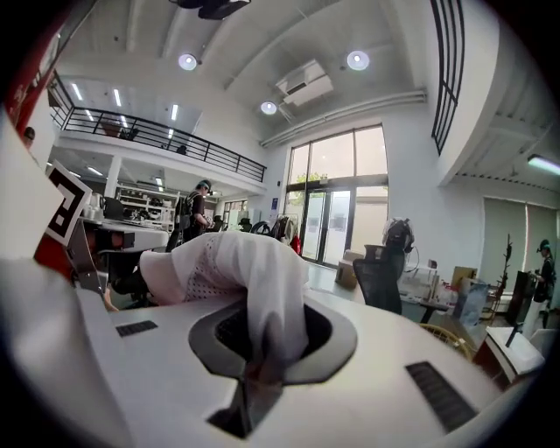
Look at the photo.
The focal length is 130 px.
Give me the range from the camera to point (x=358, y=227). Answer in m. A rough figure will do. 3.29
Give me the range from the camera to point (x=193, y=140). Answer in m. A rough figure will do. 3.76
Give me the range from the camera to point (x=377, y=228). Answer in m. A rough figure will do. 2.94
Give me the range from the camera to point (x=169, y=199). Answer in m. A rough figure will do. 3.56
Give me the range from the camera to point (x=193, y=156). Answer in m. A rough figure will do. 3.89
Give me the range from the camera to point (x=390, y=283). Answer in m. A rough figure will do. 0.86
